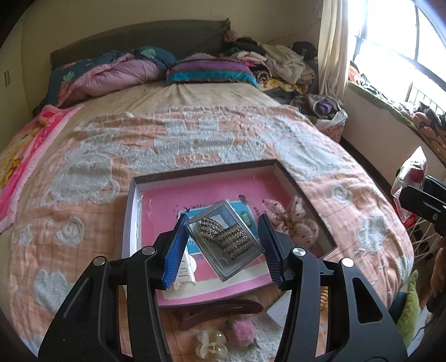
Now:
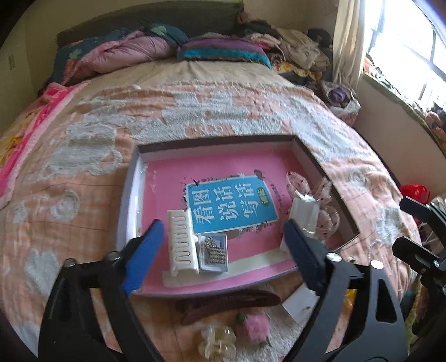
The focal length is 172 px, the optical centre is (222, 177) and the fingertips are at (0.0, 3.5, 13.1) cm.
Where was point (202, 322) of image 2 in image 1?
[197, 328]
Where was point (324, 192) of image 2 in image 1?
[298, 208]
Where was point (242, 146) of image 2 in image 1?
[227, 174]
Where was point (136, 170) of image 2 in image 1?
[134, 199]
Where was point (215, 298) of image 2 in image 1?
[207, 307]
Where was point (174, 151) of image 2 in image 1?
[167, 181]
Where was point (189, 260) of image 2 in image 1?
[187, 275]
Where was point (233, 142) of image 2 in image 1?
[219, 170]
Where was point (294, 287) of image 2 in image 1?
[277, 297]
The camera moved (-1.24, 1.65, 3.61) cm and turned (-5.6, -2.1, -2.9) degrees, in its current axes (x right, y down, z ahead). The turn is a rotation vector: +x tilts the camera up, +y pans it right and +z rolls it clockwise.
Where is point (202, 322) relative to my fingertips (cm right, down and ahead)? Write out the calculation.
Match in image 1: (197, 328)
Lens distortion: too large to triangulate
Depth: about 13.7 cm
Right of the camera: about -2.2 cm
Down from the camera: about 16.0 cm
Offset = (right, down, depth) - fingertips = (-2.2, 16.0, 13.7) - (0.0, 3.5, 13.1) = (-2.2, 12.5, 0.6) cm
Between the fingers? no
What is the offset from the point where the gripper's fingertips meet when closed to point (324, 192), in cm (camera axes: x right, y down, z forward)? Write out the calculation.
Match in image 1: (298, 208)
Lens distortion: too large to triangulate
Depth: about 21.9 cm
Right of the camera: about 14.9 cm
Down from the camera: about 2.3 cm
Offset = (right, down, depth) - fingertips = (14.9, 2.3, 21.9) - (0.0, 3.5, 13.1) = (14.9, -1.2, 8.8) cm
Between the fingers? no
